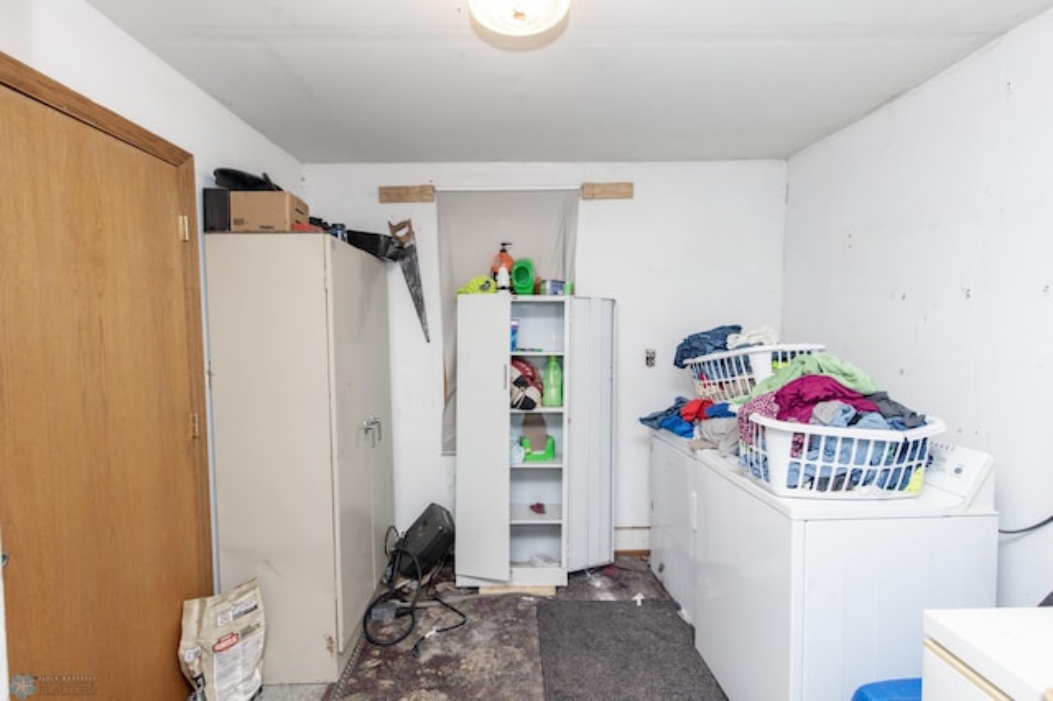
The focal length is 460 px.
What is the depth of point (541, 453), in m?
2.727
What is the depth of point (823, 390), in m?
1.460
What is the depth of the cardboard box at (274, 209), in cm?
184.0
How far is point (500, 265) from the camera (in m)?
2.709
